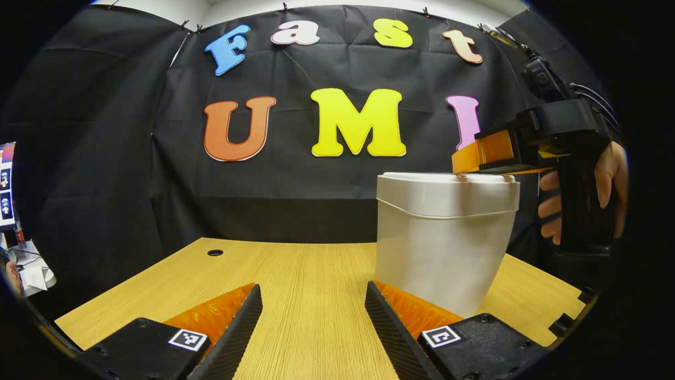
Distance between the surface at 223,174 and the surface at 265,329 please
[A] 61 cm [B] 26 cm [C] 40 cm

A

Along the viewing direction, how far away is the surface at 203,103?
[A] 225 cm [B] 123 cm [C] 67 cm

C

Quick one: depth of the surface at 452,115?
[A] 71 cm [B] 49 cm

A

what is distance of the surface at 435,55 to the camera
[A] 12 cm [B] 40 cm [C] 22 cm [D] 72 cm

D

